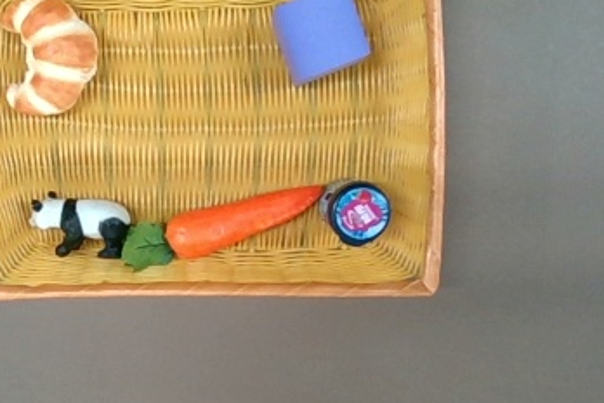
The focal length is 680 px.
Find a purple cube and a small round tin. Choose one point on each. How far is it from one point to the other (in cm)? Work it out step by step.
Purple cube: at (321, 32), depth ~ 52.3 cm
Small round tin: at (358, 212), depth ~ 52.6 cm
Difference across the image ~ 14.4 cm
Depth difference = 52.6 - 52.3 = 0.3 cm
Straight-line distance = sqrt(difference across the image**2 + depth difference**2) = sqrt(14.4**2 + 0.3**2) = 14.4 cm
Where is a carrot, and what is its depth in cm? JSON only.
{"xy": [235, 224], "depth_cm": 59.4}
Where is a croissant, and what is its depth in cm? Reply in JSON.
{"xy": [49, 52], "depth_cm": 55.6}
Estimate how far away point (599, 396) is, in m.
0.641
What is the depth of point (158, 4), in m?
0.584
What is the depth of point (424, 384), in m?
0.645
